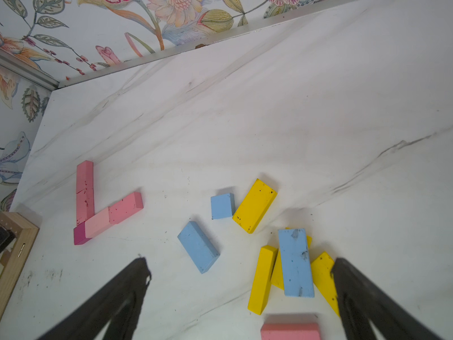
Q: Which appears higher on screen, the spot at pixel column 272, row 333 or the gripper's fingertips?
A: the gripper's fingertips
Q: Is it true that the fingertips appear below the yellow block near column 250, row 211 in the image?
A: yes
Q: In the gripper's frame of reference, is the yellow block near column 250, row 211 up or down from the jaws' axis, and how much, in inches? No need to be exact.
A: 3 inches down
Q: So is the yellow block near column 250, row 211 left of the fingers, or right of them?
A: right
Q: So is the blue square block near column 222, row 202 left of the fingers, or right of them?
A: left
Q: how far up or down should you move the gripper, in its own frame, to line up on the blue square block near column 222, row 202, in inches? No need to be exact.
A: 3 inches down
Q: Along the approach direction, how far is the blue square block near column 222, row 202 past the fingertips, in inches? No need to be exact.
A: 6 inches
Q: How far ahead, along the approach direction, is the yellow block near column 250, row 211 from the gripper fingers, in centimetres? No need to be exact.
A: 13 centimetres
